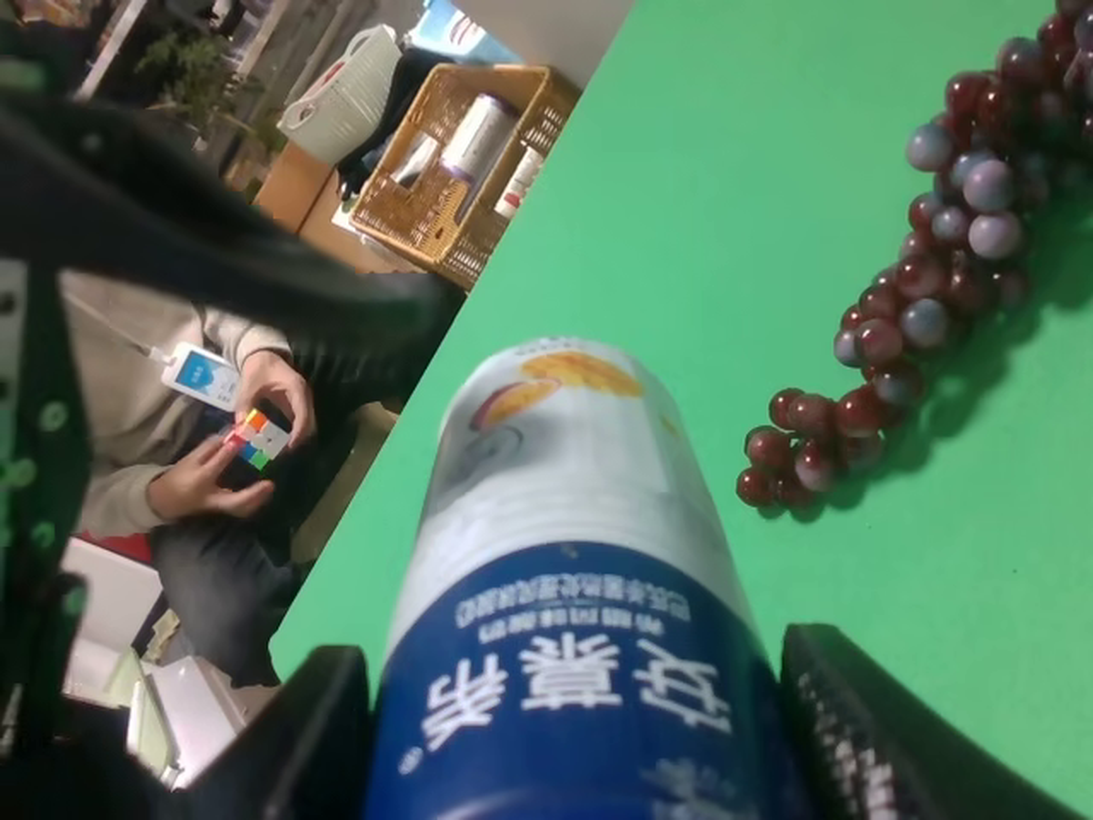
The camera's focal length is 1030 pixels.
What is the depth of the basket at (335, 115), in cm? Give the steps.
Actual span ≈ 19.1 cm
Opposite edges: (303, 148), (399, 47)
Apparent span = sqrt((399 - 303)^2 + (148 - 47)^2) = 139 px
Distance = focal length * actual span / apparent span = 1030 * 19.1 / 139 = 141.5 cm
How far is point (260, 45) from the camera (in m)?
3.345
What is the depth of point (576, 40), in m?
0.939
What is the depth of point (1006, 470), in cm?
38.3
